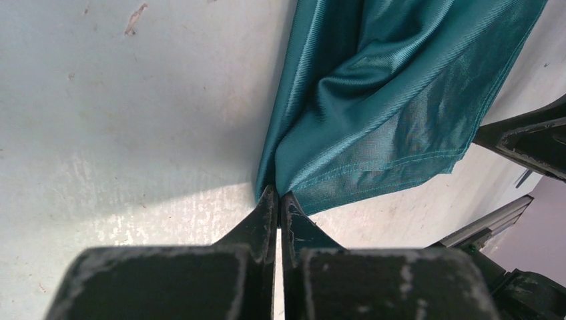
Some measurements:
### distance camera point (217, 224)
15.7 centimetres

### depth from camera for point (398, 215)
28.6 centimetres

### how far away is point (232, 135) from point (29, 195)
7.8 centimetres

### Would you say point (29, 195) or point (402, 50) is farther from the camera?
point (402, 50)

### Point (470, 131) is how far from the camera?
25.7 centimetres

